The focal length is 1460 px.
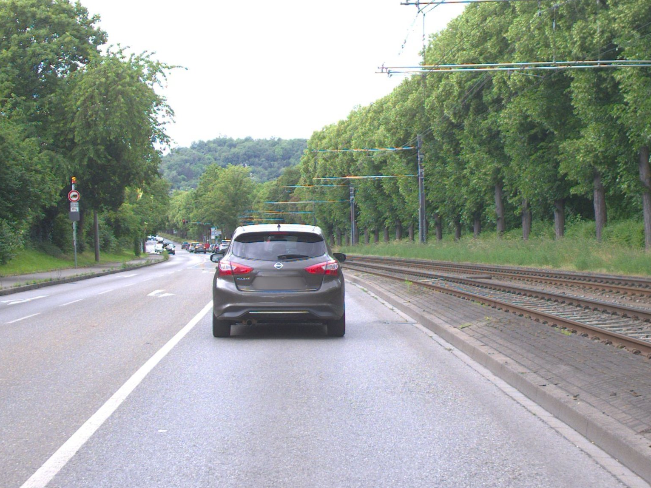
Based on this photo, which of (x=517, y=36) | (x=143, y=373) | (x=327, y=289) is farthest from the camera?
(x=517, y=36)

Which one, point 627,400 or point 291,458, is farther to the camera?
point 627,400

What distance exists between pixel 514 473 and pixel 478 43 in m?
68.3

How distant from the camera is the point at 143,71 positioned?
7654 centimetres

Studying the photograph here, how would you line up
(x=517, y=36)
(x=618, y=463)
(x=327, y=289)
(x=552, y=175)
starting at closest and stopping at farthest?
(x=618, y=463), (x=327, y=289), (x=517, y=36), (x=552, y=175)

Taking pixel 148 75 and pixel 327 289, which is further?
pixel 148 75

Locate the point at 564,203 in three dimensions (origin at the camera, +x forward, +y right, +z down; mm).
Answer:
(69111, 11343, -1906)

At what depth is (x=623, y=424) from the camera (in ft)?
32.9

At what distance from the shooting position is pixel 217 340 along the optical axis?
1888 cm

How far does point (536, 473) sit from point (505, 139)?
229ft

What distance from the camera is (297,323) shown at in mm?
19258

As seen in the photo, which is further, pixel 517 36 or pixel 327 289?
pixel 517 36

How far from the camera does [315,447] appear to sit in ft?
32.0

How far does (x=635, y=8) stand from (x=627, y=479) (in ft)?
125

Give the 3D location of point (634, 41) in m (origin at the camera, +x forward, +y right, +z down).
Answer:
(45.58, 9.67, -6.31)

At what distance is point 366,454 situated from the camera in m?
9.50

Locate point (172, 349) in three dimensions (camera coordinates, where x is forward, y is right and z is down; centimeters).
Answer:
(1723, -181, 124)

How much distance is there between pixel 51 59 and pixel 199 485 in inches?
2795

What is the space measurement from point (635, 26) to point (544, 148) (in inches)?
913

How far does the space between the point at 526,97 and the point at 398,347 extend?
52.0m

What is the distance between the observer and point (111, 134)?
78.7 meters

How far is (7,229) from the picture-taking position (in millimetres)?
57172

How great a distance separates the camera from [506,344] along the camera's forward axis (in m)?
16.3
